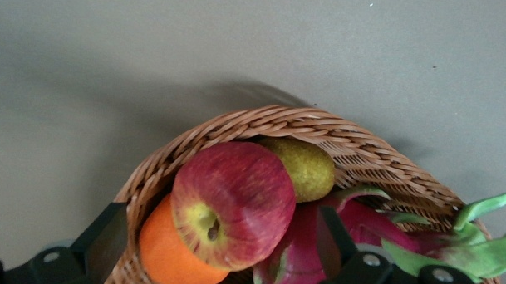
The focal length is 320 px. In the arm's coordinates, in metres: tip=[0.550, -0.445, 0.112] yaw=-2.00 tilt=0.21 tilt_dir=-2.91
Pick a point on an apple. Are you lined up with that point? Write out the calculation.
Apple: pixel (233, 198)
Where the gripper would land: (222, 222)
Offset right in the image ≈ 0.007 m
Offset up in the image ≈ 0.013 m
Image right, in the arm's axes = (cos(yaw), sin(yaw)) = (cos(-2.00), sin(-2.00)) = (-0.416, -0.909)
Image up, in the arm's axes = (-sin(yaw), cos(yaw)) = (0.909, -0.416)
Move = offset right · image right + offset up · image up = 0.007 · (-0.416, -0.909) + 0.013 · (0.909, -0.416) = (0.009, -0.012) m
Target = tip + move = (0.550, -0.445) + (0.009, -0.012) = (0.559, -0.457) m
Length of the move = √(0.009² + (-0.012)²) = 0.015 m
Lined up (within 0.02 m)? 0.015 < 0.02, so yes
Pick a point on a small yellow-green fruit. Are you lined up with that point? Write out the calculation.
Small yellow-green fruit: pixel (309, 165)
Where the gripper would land: (222, 222)
Offset right in the image ≈ 0.065 m
Offset up in the image ≈ 0.003 m
Image right, in the arm's axes = (cos(yaw), sin(yaw)) = (cos(-2.00), sin(-2.00)) = (-0.416, -0.909)
Image up, in the arm's axes = (-sin(yaw), cos(yaw)) = (0.909, -0.416)
Move = offset right · image right + offset up · image up = 0.065 · (-0.416, -0.909) + 0.003 · (0.909, -0.416) = (-0.024, -0.060) m
Target = tip + move = (0.550, -0.445) + (-0.024, -0.060) = (0.526, -0.505) m
Length of the move = √((-0.024)² + (-0.060)²) = 0.065 m
Lined up (within 0.02 m)? 0.065 ≥ 0.02, so no
